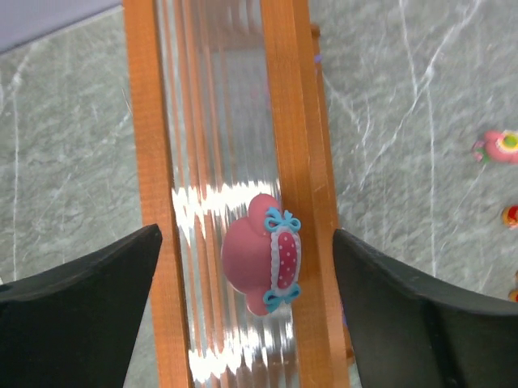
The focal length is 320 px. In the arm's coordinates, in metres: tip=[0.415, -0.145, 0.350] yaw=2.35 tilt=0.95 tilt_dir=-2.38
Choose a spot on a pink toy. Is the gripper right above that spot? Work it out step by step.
Pink toy: at (264, 255)
Where the gripper would land: (245, 232)
Error right in the image ≈ 0.009 m
Error up in the image ≈ -0.012 m
Image right, in the arm's axes = (cos(yaw), sin(yaw)) = (cos(2.35), sin(2.35)) = (-0.703, 0.711)
Image up, in the arm's axes = (-sin(yaw), cos(yaw)) = (-0.711, -0.703)
Move = error right * image right + error up * image up = 0.009 * (-0.703, 0.711) + (-0.012) * (-0.711, -0.703) = (0.002, 0.015) m
Goal = tip + move = (0.415, -0.145) + (0.002, 0.015) = (0.417, -0.130) m
Length of the move = sqrt(0.002^2 + 0.015^2) = 0.015 m
Lined up (within 0.02 m)? 0.015 < 0.02, so yes
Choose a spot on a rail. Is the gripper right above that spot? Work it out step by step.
Rail: at (296, 120)
Where the gripper would land: (245, 232)
Error right in the image ≈ 0.029 m
Error up in the image ≈ 0.066 m
Image right, in the arm's axes = (cos(yaw), sin(yaw)) = (cos(2.35), sin(2.35)) = (-0.703, 0.711)
Image up, in the arm's axes = (-sin(yaw), cos(yaw)) = (-0.711, -0.703)
Move = error right * image right + error up * image up = 0.029 * (-0.703, 0.711) + 0.066 * (-0.711, -0.703) = (-0.067, -0.026) m
Goal = tip + move = (0.415, -0.145) + (-0.067, -0.026) = (0.348, -0.171) m
Length of the move = sqrt((-0.067)^2 + (-0.026)^2) = 0.072 m
Lined up (within 0.02 m)? 0.072 >= 0.02, so no
